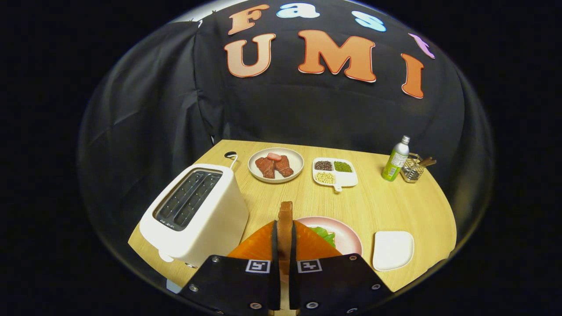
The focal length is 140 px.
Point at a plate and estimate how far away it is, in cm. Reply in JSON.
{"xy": [293, 156], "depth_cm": 56.1}
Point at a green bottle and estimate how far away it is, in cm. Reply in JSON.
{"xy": [401, 150], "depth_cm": 36.7}
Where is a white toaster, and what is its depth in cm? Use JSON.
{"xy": [194, 220], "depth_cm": 14.5}
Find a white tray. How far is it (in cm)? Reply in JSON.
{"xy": [346, 178], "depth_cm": 45.1}
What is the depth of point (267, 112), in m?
0.73
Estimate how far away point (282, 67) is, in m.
0.54
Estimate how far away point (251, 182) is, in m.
0.45
